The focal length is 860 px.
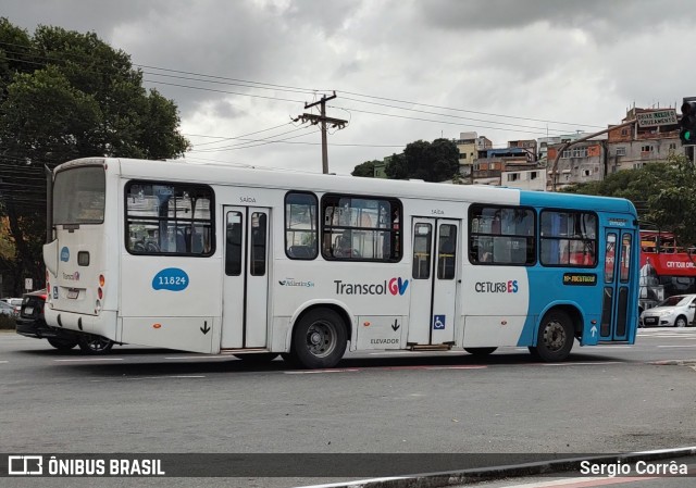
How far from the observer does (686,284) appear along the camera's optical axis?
49875 mm

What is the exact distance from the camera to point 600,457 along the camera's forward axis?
7.76 m

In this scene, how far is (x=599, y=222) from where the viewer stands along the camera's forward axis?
1748cm

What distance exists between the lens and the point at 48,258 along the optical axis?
46.5ft

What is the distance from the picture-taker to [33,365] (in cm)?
1425

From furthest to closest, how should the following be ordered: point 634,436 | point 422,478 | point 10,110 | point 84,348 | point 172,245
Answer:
point 10,110, point 84,348, point 172,245, point 634,436, point 422,478

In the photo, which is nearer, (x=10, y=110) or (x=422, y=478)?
(x=422, y=478)

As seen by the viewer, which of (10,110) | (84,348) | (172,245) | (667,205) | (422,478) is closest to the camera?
(422,478)

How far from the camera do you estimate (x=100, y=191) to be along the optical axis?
1287cm

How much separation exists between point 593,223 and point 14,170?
30.8 m

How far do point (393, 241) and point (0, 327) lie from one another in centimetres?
2018

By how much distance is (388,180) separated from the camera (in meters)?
15.0

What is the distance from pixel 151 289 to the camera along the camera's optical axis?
42.2 ft

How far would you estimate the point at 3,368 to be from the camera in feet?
44.9

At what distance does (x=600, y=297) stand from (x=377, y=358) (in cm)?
469

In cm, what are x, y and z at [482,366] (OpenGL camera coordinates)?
(252, -230, -1619)

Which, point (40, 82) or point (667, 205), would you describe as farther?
point (667, 205)

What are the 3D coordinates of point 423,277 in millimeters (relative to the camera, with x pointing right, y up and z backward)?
(1349, -602, -15414)

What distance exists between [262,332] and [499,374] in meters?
4.18

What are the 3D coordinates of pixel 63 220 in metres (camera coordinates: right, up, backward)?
(-4.53, 0.38, -13.76)

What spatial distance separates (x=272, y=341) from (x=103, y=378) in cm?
267

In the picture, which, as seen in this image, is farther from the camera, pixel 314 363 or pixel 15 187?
pixel 15 187

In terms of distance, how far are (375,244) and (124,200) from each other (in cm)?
442
